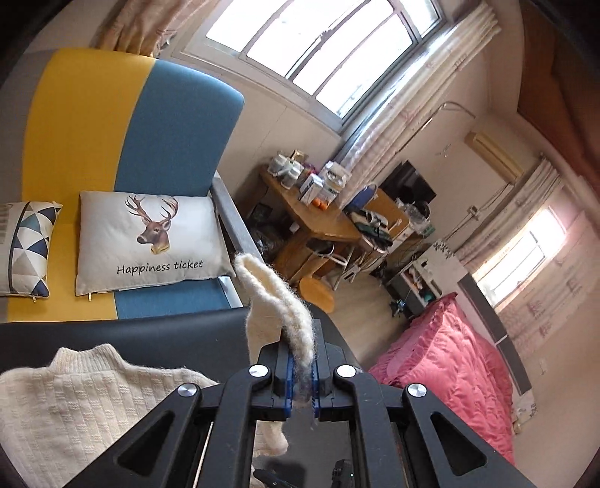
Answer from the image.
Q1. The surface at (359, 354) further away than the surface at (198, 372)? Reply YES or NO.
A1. YES.

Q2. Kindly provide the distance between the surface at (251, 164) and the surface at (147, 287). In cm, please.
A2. 88.9 centimetres.

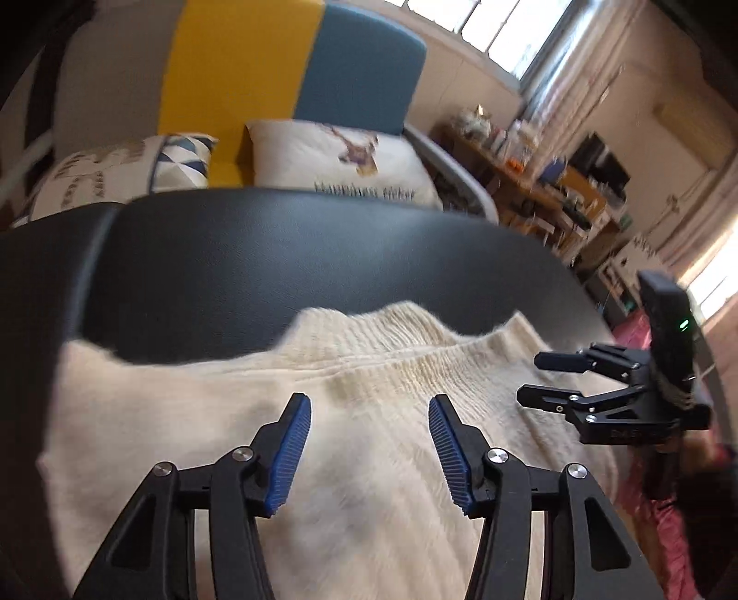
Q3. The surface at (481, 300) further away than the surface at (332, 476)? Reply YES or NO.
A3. YES.

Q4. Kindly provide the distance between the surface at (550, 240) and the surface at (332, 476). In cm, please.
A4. 198.3 centimetres.

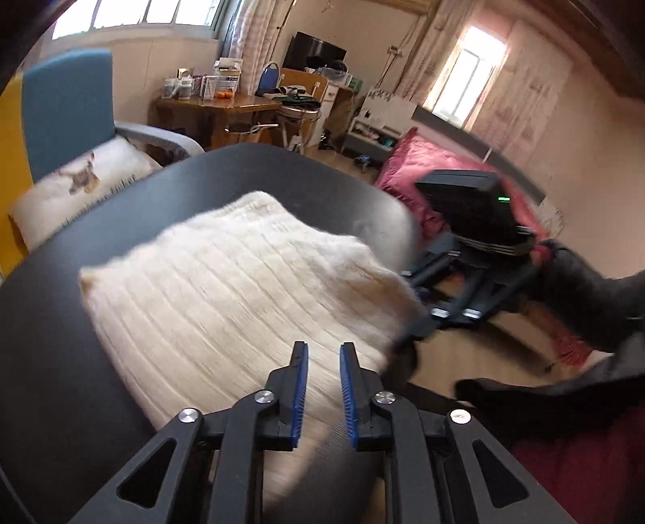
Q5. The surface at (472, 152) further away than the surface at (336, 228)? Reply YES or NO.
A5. YES.

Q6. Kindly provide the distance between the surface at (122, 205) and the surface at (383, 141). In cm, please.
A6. 257.3 centimetres.

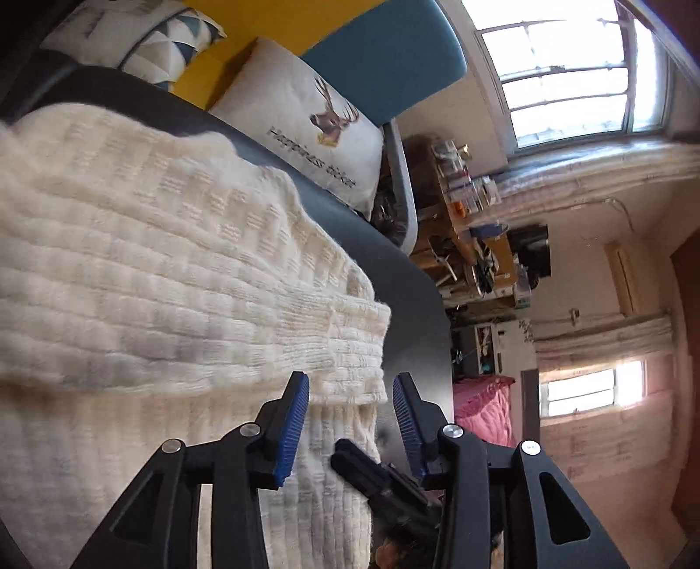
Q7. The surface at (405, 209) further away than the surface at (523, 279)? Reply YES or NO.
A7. NO.

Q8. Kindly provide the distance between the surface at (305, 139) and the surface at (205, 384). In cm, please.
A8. 56.2 centimetres.

